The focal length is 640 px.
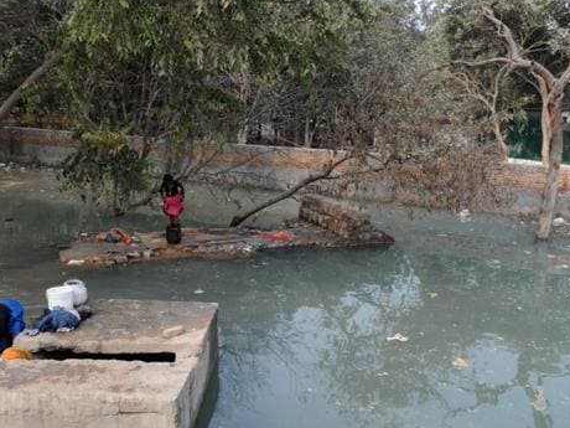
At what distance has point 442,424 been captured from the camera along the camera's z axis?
5479 mm

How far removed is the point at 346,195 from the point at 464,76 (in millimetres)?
5610

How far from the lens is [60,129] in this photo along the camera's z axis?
67.9 feet

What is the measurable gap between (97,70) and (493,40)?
1110cm

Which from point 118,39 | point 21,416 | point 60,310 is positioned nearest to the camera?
point 21,416

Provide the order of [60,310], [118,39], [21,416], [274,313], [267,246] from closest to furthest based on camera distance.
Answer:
[21,416], [60,310], [118,39], [274,313], [267,246]

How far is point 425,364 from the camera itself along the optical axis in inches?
263

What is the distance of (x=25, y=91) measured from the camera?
9130 millimetres

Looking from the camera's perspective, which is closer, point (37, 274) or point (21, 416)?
point (21, 416)

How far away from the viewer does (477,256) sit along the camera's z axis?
11.3m

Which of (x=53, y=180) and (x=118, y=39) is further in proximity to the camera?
(x=53, y=180)

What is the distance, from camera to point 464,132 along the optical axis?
36.4 feet

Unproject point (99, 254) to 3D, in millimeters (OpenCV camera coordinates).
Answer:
(-2817, 622, 9799)

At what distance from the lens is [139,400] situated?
4.23 metres

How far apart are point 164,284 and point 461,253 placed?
5.58m

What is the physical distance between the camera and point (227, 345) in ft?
22.9

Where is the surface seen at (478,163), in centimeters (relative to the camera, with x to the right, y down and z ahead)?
(331, -87, 1074)

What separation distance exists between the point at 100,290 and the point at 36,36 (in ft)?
16.2

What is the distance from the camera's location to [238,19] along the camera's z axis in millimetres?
6866

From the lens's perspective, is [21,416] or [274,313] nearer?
[21,416]

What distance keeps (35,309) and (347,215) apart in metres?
5.96

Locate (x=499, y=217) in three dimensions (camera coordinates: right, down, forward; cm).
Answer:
(512, 9, 1496)

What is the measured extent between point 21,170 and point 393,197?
13046mm
